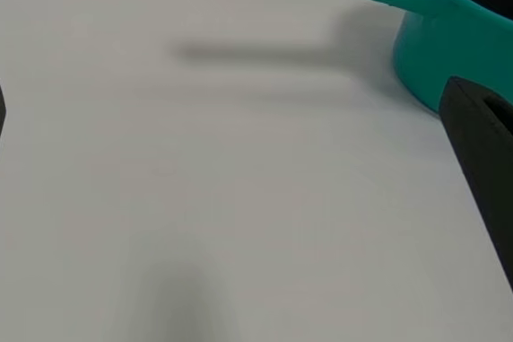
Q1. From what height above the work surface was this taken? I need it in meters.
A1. It's 0.181 m up.

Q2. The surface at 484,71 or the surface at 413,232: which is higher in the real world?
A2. It's the surface at 484,71.

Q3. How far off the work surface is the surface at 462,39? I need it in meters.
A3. It's 0.046 m up.

